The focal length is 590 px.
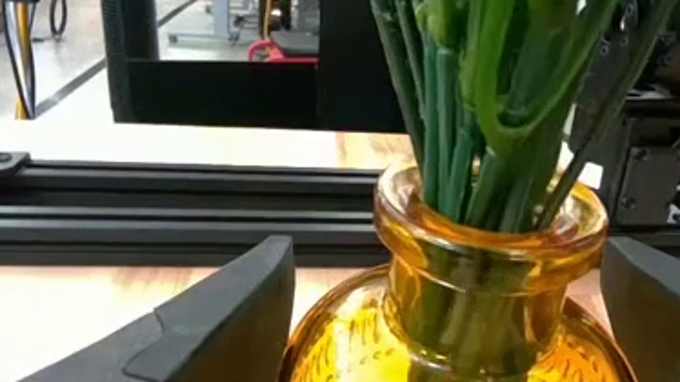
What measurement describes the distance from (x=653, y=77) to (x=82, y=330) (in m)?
0.26

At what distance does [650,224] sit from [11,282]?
0.999 ft

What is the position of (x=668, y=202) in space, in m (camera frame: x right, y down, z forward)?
(0.170, 0.006, 0.290)

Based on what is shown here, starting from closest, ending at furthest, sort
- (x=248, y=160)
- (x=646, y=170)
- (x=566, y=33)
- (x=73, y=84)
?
(x=566, y=33) → (x=646, y=170) → (x=248, y=160) → (x=73, y=84)

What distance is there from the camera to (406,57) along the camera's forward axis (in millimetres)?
74

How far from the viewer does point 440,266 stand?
76mm

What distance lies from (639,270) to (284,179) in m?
0.26

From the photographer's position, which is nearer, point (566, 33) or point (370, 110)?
point (566, 33)

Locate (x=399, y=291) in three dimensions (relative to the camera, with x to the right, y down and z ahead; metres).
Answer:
(0.009, 0.014, 0.085)

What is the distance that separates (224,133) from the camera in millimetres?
437

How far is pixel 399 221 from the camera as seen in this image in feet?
0.26

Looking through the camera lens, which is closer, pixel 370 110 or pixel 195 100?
pixel 370 110

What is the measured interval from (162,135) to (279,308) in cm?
35.5

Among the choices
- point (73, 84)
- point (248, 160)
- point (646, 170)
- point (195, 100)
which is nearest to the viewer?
point (646, 170)

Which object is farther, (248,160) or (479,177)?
(248,160)

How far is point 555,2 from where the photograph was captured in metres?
0.06

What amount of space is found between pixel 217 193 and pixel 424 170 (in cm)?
26.3

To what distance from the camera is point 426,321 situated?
8.2cm

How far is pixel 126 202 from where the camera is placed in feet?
1.03

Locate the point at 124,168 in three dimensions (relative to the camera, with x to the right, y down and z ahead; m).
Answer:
(-0.116, -0.013, 0.333)

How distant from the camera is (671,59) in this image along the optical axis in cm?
24.0

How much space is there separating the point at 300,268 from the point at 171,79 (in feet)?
3.12

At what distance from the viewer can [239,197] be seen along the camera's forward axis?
0.33 meters
